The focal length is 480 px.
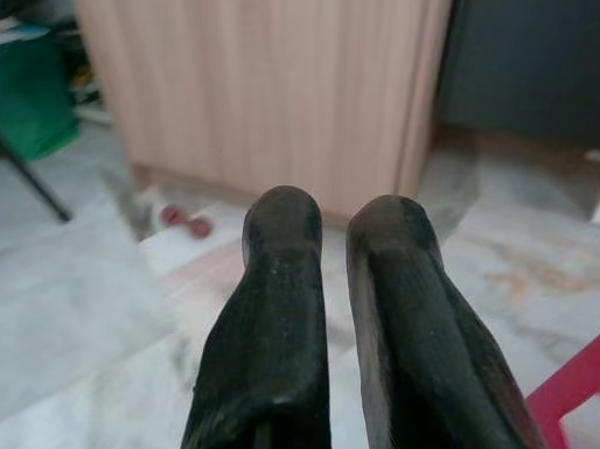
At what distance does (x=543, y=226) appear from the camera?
3.212 feet

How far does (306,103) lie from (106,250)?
1.633ft

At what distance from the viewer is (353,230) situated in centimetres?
9.5

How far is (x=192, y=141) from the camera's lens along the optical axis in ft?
2.918

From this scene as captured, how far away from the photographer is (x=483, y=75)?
773mm

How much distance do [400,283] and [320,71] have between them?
66.2 cm

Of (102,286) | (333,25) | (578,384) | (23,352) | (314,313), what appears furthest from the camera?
(102,286)

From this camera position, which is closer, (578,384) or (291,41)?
(578,384)

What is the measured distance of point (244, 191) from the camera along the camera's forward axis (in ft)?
3.050

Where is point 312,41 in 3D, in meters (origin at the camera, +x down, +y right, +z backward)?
(-0.260, 0.017, -0.660)

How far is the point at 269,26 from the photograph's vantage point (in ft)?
2.197

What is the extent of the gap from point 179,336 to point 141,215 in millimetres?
324

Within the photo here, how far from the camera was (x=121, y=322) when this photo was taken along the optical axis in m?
0.814

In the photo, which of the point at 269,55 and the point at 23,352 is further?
the point at 23,352

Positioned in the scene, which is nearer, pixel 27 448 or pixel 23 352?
pixel 27 448

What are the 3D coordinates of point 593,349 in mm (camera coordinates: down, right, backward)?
(128, 301, -490)

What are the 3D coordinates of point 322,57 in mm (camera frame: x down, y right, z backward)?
(-240, 33, -671)

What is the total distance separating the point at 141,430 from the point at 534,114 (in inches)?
31.01

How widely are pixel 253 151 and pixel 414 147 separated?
0.284 metres

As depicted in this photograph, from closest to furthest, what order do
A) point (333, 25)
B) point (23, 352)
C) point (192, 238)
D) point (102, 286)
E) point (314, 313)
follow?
point (314, 313), point (333, 25), point (23, 352), point (102, 286), point (192, 238)

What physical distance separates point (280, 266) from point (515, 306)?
854 millimetres

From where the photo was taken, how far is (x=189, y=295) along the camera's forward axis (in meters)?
0.851

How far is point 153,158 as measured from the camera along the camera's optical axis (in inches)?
37.89
